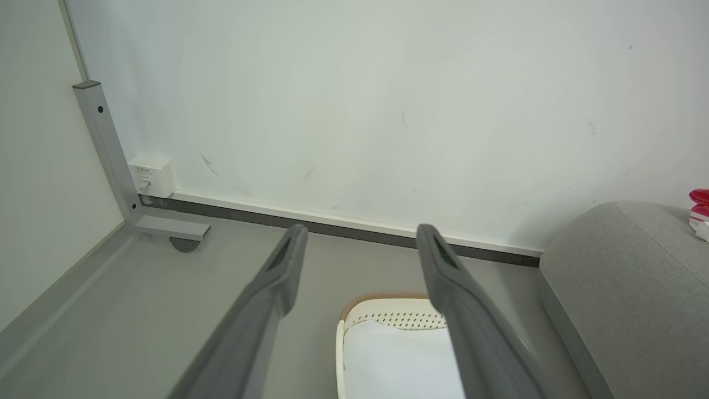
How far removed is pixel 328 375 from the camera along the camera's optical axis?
0.507 m

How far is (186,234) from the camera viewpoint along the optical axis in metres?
0.637

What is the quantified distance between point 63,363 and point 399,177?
0.774m

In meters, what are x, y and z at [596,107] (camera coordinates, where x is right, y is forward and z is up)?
(0.535, 0.573, 0.229)

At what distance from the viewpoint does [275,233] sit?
787 millimetres

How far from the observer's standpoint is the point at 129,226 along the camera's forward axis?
0.627 metres

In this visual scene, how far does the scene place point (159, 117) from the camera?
2.110 ft

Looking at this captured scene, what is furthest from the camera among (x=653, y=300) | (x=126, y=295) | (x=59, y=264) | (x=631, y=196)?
(x=631, y=196)

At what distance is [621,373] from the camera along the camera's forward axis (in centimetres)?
43.6

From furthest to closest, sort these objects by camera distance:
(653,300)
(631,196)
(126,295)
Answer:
(631,196) > (126,295) > (653,300)

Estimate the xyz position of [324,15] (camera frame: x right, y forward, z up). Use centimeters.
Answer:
(-5.8, 51.1, 37.8)

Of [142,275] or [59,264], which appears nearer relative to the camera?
[59,264]

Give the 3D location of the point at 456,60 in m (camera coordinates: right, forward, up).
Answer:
(0.207, 0.542, 0.307)

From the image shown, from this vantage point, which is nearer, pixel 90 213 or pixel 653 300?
pixel 653 300

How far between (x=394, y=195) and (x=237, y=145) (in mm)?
423

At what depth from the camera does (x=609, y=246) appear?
0.515m

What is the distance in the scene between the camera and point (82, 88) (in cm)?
45.6

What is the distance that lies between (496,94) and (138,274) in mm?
900

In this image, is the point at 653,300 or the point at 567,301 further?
the point at 567,301

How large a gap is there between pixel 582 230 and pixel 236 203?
0.863 m

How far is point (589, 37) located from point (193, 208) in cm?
102.7

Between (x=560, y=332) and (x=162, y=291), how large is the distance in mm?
908

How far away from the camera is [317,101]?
60.5cm
